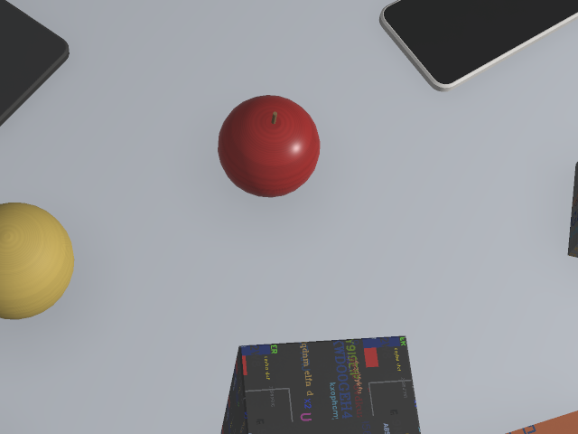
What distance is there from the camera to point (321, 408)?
419 mm

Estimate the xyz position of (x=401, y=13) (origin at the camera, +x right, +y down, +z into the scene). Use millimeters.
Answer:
(79, -142, 747)

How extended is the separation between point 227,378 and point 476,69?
0.909 feet

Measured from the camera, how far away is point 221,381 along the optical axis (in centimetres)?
62.7

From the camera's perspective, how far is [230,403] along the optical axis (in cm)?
48.0

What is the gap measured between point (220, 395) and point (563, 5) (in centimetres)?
37.6

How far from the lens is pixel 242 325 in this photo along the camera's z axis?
64.4cm

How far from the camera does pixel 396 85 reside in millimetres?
731

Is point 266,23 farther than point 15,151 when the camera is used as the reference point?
Yes

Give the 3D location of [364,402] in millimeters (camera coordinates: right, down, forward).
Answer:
(30, 73, 422)

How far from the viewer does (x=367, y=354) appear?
430 mm

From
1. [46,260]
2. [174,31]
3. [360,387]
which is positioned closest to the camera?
[360,387]

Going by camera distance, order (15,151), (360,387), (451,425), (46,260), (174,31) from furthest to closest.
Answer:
(174,31), (15,151), (451,425), (46,260), (360,387)

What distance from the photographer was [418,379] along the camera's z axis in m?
0.641

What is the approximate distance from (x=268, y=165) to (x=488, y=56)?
0.199 metres

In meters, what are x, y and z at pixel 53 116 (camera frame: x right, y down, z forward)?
(-0.152, -0.065, 0.691)

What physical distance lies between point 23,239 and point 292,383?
0.223m

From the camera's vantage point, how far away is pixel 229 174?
0.655 meters

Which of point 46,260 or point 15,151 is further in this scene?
point 15,151

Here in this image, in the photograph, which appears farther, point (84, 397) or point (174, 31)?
point (174, 31)

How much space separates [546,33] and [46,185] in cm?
36.2

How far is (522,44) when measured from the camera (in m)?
0.748

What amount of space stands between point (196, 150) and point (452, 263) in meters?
0.179
